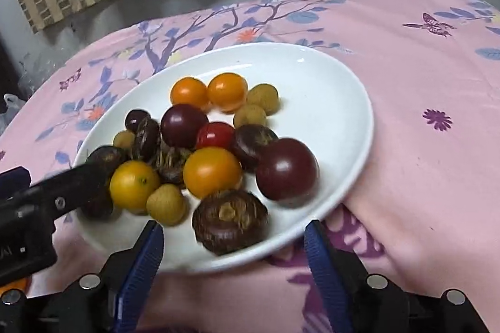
1. What's the actual width across the dark brown round fruit at (288, 166)?
A: 1.8 cm
B: 0.9 cm
C: 3.6 cm
C
2. Not the pixel distance, the real one: how far is the white oval plate at (325, 103) from the red tomato at (216, 133)?
A: 28.1 cm
B: 9.5 cm
C: 16.4 cm
D: 5.5 cm
B
